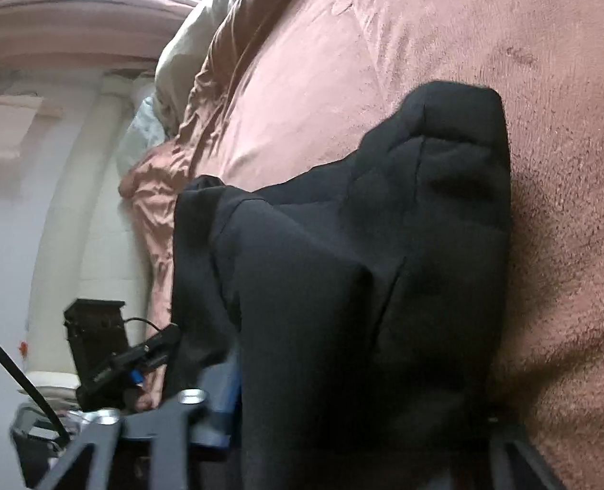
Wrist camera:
For this image, determine the depth of the surface at column 117, row 247.
Options: 226.8cm | 57.3cm | 114.0cm
114.0cm
I'd like the distance from the camera to the surface at column 159, row 240.
Options: 91.7cm | 159.8cm
91.7cm
From this vantage point, how far off is the surface at column 146, row 130?
Options: 70.5cm | 107.0cm
107.0cm
Determine whether the surface at column 103, row 390 or the surface at column 114, row 83 is closer to the camera.
Options: the surface at column 114, row 83 | the surface at column 103, row 390
the surface at column 103, row 390
